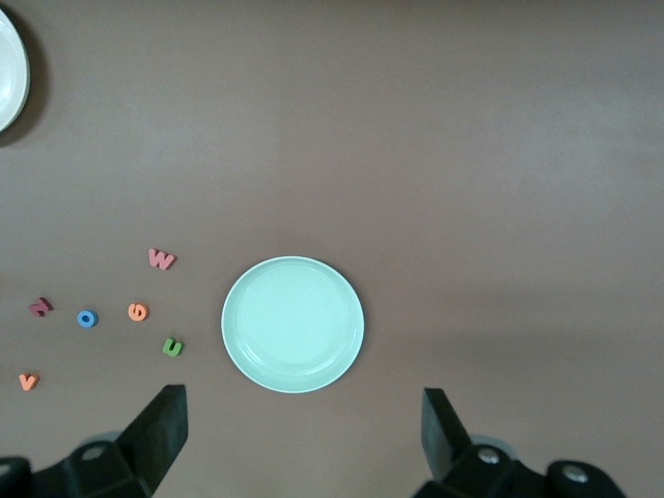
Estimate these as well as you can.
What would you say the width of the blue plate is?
19.8 cm

